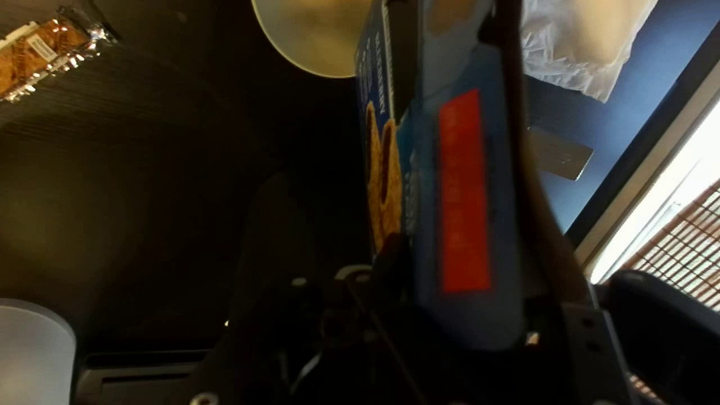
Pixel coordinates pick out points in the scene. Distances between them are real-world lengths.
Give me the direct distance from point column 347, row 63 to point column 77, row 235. 35.8 centimeters
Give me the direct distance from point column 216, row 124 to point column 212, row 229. 13.9 centimeters
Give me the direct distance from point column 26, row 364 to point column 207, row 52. 42.1 centimeters
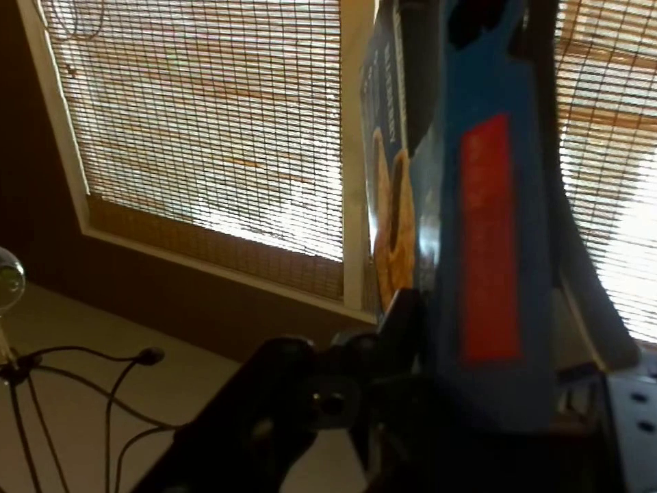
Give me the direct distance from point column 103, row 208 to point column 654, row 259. 192.3 centimeters
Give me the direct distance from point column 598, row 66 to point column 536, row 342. 121.4 centimeters
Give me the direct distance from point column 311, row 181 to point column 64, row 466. 121.1 centimeters
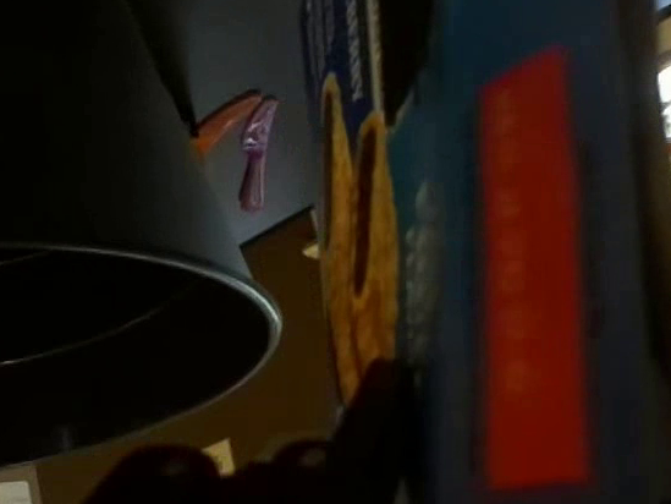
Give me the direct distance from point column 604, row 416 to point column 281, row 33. 55.9 centimeters
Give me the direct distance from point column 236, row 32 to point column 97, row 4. 24.5 centimeters
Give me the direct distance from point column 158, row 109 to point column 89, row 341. 17.0 centimeters
